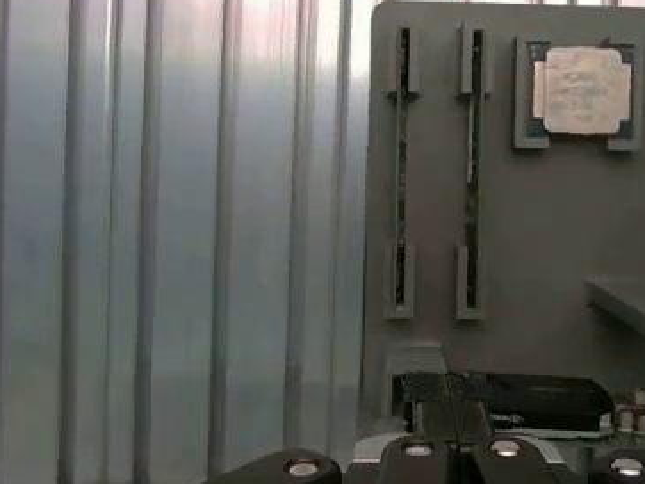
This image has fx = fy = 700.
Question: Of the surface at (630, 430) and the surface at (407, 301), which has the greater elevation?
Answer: surface at (630, 430)

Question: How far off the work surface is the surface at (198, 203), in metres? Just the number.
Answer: 0.000

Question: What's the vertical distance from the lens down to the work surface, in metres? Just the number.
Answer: 0.369

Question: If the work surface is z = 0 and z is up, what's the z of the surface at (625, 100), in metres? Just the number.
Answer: 0.022

